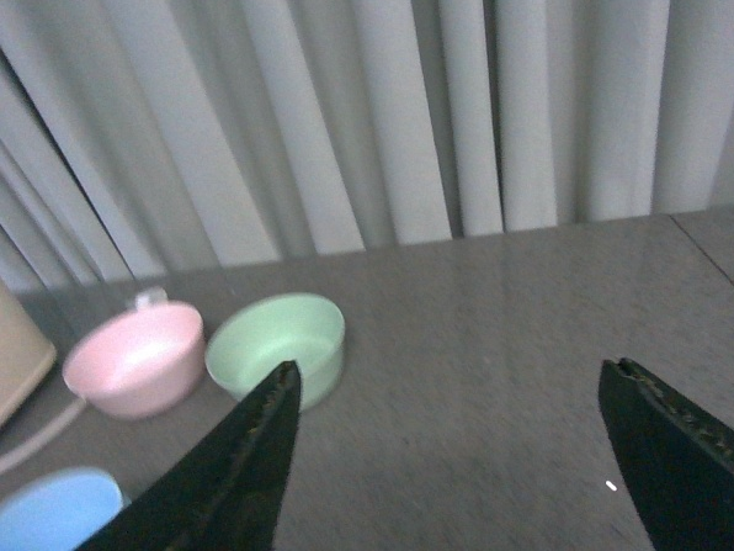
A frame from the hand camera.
What's the spacing between the jaw tips and the green bowl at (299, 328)?
a. 246 mm
b. 386 mm
b. 386 mm
